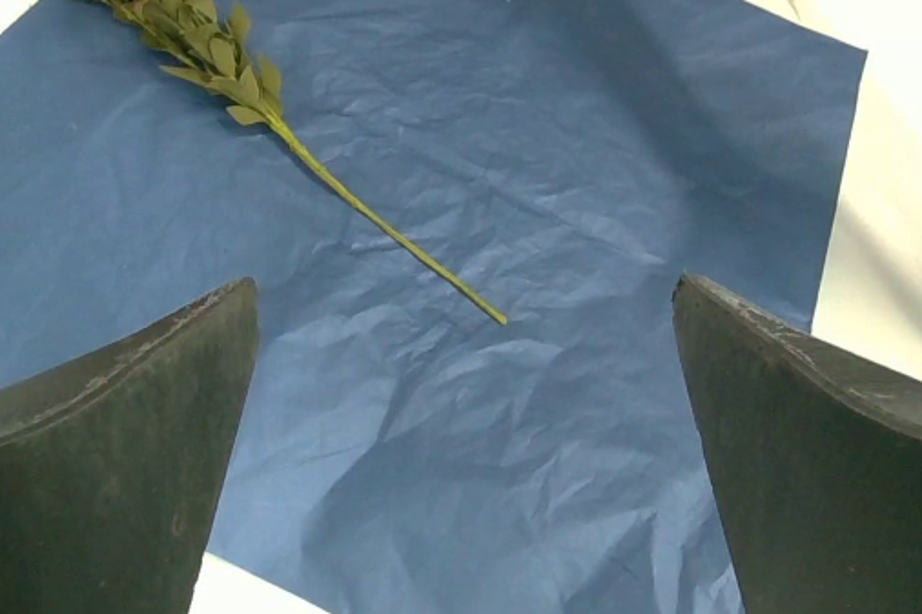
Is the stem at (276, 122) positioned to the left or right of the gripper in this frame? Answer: Left
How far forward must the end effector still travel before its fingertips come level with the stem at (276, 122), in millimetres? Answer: Roughly 246 mm
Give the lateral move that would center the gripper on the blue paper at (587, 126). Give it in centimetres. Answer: Right by 8.5 cm
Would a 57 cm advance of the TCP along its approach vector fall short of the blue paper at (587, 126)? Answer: No
